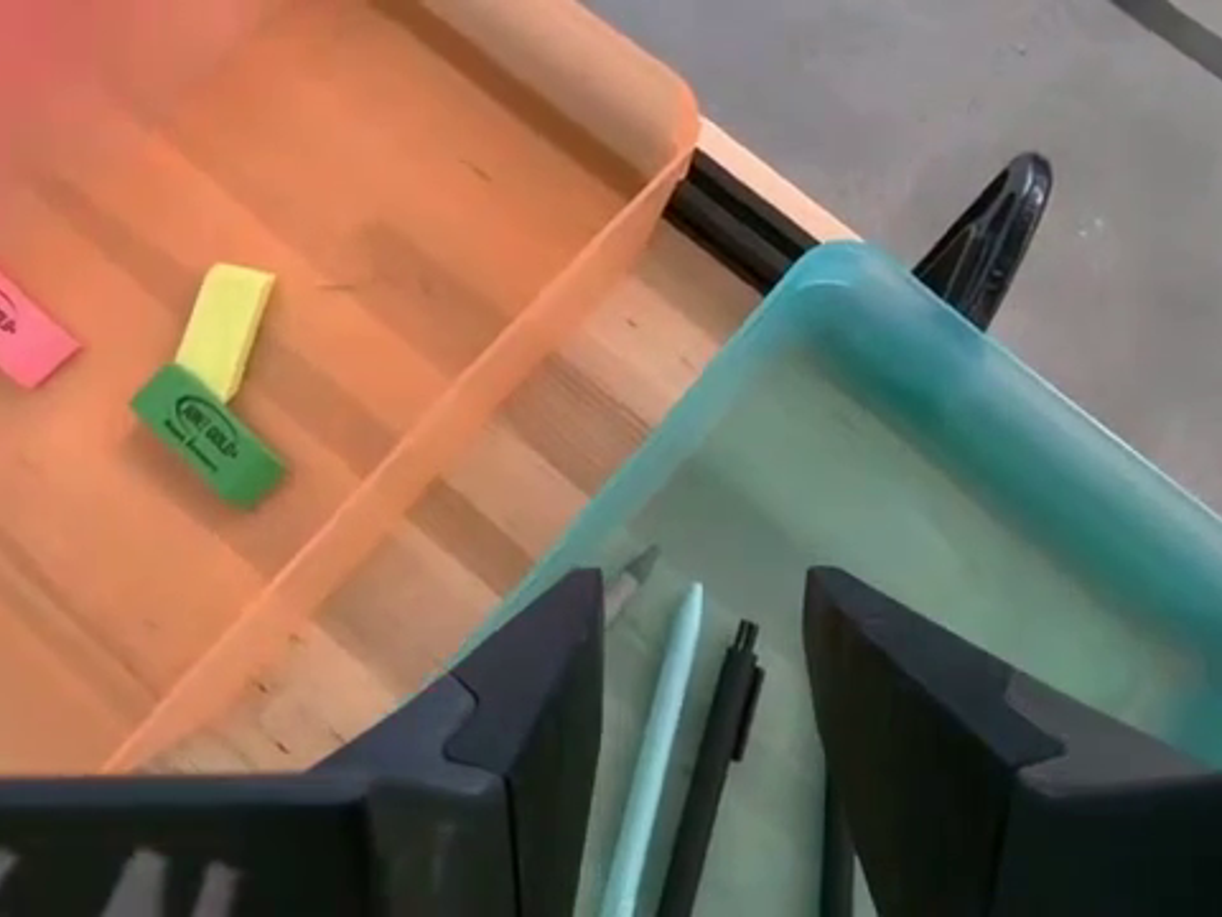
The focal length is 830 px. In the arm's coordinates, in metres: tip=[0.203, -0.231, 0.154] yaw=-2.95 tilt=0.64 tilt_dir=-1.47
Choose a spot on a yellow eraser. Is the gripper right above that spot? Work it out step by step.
Yellow eraser: at (222, 329)
Where the gripper would land: (637, 657)
Gap right in the picture ≈ -0.140 m
Gap up in the picture ≈ 0.104 m
Picture right, in the arm's axes = (cos(yaw), sin(yaw)) = (cos(-2.95), sin(-2.95)) = (-0.982, -0.190)
Picture up, in the arm's axes = (-sin(yaw), cos(yaw)) = (0.190, -0.982)
Move = gap right × picture right + gap up × picture up = -0.140 × (-0.982, -0.190) + 0.104 × (0.190, -0.982) = (0.157, -0.076) m
Target = tip + move = (0.203, -0.231) + (0.157, -0.076) = (0.360, -0.307) m
Length of the move = √(0.157² + (-0.076)²) = 0.174 m
Lined up (within 0.02 m)? 0.174 ≥ 0.02, so no
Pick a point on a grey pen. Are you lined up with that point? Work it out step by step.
Grey pen: at (630, 576)
Where the gripper would land: (637, 657)
Gap right in the picture ≈ -0.003 m
Gap up in the picture ≈ 0.026 m
Picture right, in the arm's axes = (cos(yaw), sin(yaw)) = (cos(-2.95), sin(-2.95)) = (-0.982, -0.190)
Picture up, in the arm's axes = (-sin(yaw), cos(yaw)) = (0.190, -0.982)
Move = gap right × picture right + gap up × picture up = -0.003 × (-0.982, -0.190) + 0.026 × (0.190, -0.982) = (0.008, -0.025) m
Target = tip + move = (0.203, -0.231) + (0.008, -0.025) = (0.211, -0.256) m
Length of the move = √(0.008² + (-0.025)²) = 0.026 m
Lined up (within 0.02 m)? 0.026 ≥ 0.02, so no
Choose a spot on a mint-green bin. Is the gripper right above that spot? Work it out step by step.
Mint-green bin: at (866, 449)
Where the gripper would land: (637, 657)
Gap right in the picture ≈ 0.080 m
Gap up in the picture ≈ 0.071 m
Picture right, in the arm's axes = (cos(yaw), sin(yaw)) = (cos(-2.95), sin(-2.95)) = (-0.982, -0.190)
Picture up, in the arm's axes = (-sin(yaw), cos(yaw)) = (0.190, -0.982)
Move = gap right × picture right + gap up × picture up = 0.080 × (-0.982, -0.190) + 0.071 × (0.190, -0.982) = (-0.065, -0.085) m
Target = tip + move = (0.203, -0.231) + (-0.065, -0.085) = (0.138, -0.316) m
Length of the move = √((-0.065)² + (-0.085)²) = 0.107 m
Lined up (within 0.02 m)? 0.107 ≥ 0.02, so no
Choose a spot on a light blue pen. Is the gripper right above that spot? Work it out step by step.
Light blue pen: at (625, 880)
Where the gripper would land: (637, 657)
Gap right in the picture ≈ -0.004 m
Gap up in the picture ≈ -0.067 m
Picture right, in the arm's axes = (cos(yaw), sin(yaw)) = (cos(-2.95), sin(-2.95)) = (-0.982, -0.190)
Picture up, in the arm's axes = (-sin(yaw), cos(yaw)) = (0.190, -0.982)
Move = gap right × picture right + gap up × picture up = -0.004 × (-0.982, -0.190) + (-0.067) × (0.190, -0.982) = (-0.009, 0.067) m
Target = tip + move = (0.203, -0.231) + (-0.009, 0.067) = (0.194, -0.164) m
Length of the move = √((-0.009)² + 0.067²) = 0.068 m
Lined up (within 0.02 m)? 0.068 ≥ 0.02, so no
